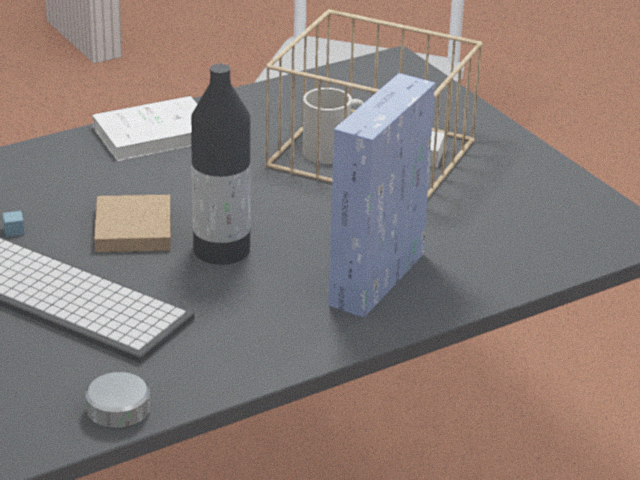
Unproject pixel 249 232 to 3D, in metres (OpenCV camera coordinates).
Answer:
(-0.108, -0.011, 2.525)

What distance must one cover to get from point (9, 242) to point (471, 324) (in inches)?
28.24

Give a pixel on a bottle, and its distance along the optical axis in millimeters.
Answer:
(220, 172), 2427 millimeters

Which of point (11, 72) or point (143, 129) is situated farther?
point (11, 72)

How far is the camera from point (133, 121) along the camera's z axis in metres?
2.837

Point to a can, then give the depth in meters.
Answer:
[117, 400], 2.169 meters

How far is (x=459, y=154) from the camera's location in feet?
9.203

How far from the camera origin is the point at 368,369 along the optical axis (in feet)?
7.640

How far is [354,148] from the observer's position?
2.267 metres

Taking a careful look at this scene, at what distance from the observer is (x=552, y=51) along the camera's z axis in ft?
16.415

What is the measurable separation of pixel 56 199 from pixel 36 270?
0.763ft

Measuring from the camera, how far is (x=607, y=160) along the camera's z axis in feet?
14.569

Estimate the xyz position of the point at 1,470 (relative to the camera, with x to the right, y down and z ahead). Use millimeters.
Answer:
(-405, 293, 2098)

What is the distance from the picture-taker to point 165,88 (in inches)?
186.41

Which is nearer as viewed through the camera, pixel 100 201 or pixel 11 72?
pixel 100 201

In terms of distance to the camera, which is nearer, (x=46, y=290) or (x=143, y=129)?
(x=46, y=290)

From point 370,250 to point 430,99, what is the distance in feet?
0.788

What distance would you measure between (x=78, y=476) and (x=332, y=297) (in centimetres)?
48.9

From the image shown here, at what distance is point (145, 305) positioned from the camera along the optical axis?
2.388 meters
